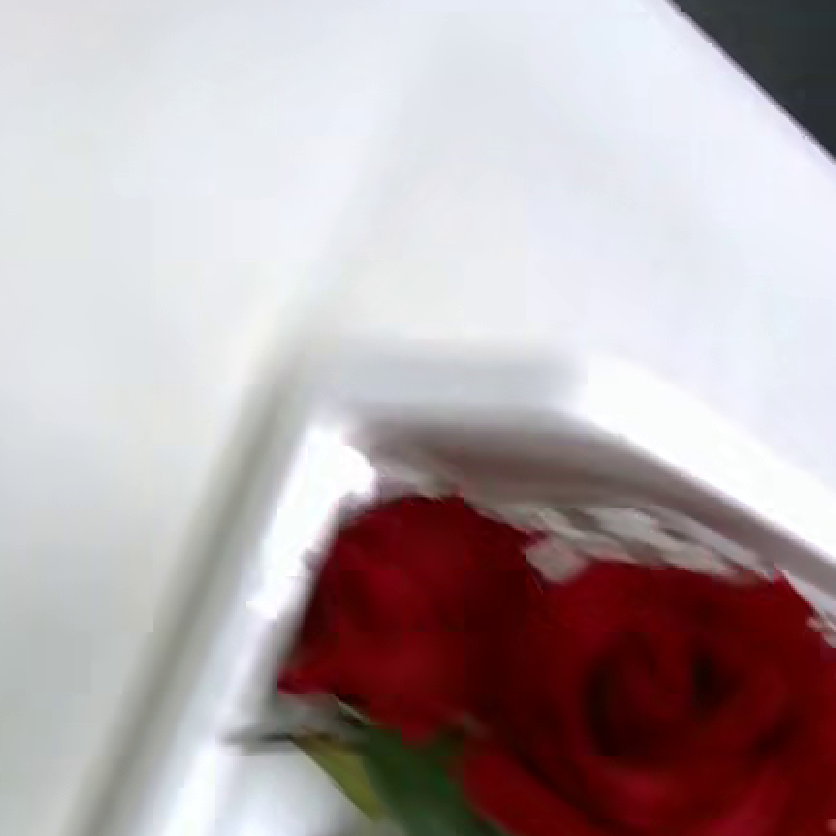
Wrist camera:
- how far is the rose located at column 398, row 613 from the serrated green leaf located at column 419, row 794 in real life
Use centimetres.
= 5.7
- How wide is the rose located at column 398, row 613, so I know how far to open the claw in centimetres?
= 5.2
- If I'm looking through this camera, how far away is the rose located at column 398, row 613 in centimetres?
= 19.8
